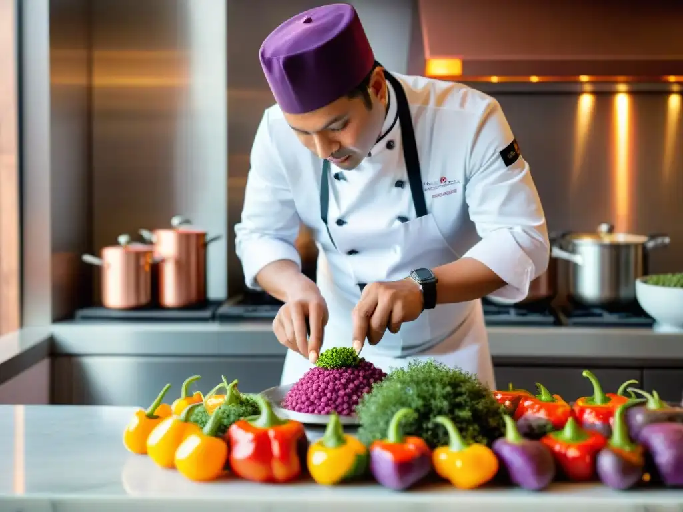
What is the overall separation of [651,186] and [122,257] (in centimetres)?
203

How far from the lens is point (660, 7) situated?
2715 mm

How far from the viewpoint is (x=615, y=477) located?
1023mm

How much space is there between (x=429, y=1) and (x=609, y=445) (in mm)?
2003

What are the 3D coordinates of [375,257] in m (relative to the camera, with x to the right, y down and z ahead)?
(0.09, 0.00, 2.01)

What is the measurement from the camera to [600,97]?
3.10 meters

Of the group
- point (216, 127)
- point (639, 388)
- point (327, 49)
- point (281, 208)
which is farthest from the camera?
point (216, 127)

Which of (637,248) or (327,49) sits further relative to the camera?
(637,248)

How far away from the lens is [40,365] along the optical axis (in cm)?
252

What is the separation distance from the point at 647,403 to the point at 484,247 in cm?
63

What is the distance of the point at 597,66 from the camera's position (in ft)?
8.43

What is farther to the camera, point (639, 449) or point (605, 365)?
point (605, 365)

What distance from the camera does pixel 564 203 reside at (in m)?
3.14

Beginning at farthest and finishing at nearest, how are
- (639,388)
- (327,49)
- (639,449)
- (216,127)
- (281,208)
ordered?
(216,127)
(639,388)
(281,208)
(327,49)
(639,449)

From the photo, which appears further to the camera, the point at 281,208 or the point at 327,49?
the point at 281,208

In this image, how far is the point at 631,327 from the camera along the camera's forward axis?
8.46 feet

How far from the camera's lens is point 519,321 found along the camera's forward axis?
2.62 m

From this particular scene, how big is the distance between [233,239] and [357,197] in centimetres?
129

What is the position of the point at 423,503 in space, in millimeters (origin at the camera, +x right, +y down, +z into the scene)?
(104, 315, 1010)

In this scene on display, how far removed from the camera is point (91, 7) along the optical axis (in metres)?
3.10

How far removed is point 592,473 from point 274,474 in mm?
430

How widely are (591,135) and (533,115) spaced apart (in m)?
0.24

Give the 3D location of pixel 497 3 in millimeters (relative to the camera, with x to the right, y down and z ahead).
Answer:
(529, -859, 2693)
